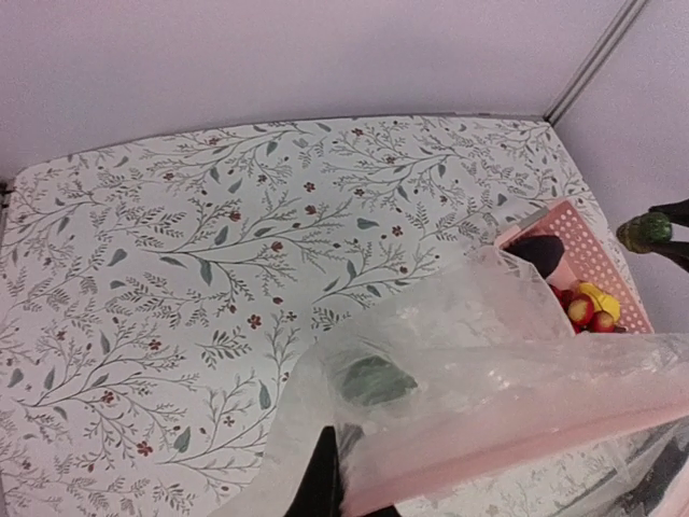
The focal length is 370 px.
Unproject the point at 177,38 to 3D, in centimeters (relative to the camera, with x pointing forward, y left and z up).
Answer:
(39.4, 21.6, 28.4)

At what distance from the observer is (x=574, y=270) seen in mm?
547

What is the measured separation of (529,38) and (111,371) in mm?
842

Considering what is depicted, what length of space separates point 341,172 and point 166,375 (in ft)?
1.239

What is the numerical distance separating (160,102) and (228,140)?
0.412 ft

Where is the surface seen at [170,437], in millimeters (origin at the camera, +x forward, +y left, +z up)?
(354, 195, -211)

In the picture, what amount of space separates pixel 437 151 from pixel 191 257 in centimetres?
43.9

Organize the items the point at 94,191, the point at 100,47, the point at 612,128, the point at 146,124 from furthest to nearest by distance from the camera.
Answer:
the point at 612,128 → the point at 146,124 → the point at 94,191 → the point at 100,47

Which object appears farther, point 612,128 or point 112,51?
point 612,128

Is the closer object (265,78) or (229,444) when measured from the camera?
(229,444)

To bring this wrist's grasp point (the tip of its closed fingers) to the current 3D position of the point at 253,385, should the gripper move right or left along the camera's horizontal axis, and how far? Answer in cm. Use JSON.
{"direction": "left", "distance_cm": 10.2}

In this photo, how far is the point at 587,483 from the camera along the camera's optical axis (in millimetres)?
393

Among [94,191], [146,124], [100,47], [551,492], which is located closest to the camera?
[100,47]

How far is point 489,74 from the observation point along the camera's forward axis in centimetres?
61.2

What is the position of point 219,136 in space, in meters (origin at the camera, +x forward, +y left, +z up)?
(0.545, 0.195, 0.188)

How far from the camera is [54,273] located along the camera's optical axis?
403 mm

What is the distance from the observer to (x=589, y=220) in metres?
0.624

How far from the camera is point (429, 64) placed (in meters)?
0.560

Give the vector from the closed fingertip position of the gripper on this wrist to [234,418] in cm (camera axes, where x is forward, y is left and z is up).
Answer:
(28.5, 12.2, -13.6)

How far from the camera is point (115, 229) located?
0.448 metres

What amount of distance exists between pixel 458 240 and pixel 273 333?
30.2cm

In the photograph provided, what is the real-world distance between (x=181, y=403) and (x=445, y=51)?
0.651m

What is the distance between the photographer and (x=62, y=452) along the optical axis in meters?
0.311

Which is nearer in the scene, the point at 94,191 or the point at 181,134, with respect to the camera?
the point at 94,191

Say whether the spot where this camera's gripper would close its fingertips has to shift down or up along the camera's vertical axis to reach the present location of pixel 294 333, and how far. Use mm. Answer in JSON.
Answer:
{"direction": "down", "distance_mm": 45}

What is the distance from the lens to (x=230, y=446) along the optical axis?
36.4cm

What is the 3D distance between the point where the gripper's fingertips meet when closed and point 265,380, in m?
0.338
